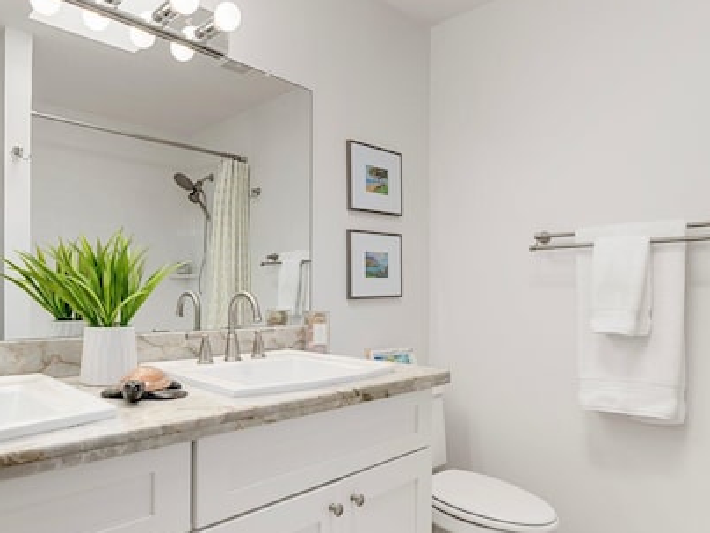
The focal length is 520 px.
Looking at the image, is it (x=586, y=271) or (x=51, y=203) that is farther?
(x=586, y=271)

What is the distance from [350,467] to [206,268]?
0.81m

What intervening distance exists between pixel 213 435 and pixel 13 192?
34.4 inches

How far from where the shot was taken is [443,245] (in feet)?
8.57

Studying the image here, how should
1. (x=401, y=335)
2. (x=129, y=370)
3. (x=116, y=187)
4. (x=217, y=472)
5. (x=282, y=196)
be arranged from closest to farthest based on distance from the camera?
(x=217, y=472) < (x=129, y=370) < (x=116, y=187) < (x=282, y=196) < (x=401, y=335)

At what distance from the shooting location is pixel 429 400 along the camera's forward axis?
1.59 m

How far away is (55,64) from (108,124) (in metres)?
0.21

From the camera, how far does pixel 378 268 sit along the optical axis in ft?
7.64

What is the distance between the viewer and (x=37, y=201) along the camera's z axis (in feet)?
4.28

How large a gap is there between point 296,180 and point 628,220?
4.13 feet

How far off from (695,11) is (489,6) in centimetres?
80

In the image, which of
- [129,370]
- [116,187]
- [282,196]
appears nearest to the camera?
[129,370]

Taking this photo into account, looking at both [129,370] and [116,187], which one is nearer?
[129,370]

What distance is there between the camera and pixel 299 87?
200 cm

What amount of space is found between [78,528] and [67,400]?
26 centimetres

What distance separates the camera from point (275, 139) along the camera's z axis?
1945 millimetres

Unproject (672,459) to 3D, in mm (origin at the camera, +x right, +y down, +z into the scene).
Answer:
(1097, 685, 2011)

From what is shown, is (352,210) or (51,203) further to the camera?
(352,210)

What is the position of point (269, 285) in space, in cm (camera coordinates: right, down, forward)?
(-33, 7, 192)

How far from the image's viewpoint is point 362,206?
225 cm

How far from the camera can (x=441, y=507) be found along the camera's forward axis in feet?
6.02

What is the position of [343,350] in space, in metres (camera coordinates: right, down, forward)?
(-0.06, 0.35, 2.17)

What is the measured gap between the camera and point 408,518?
1.51 m
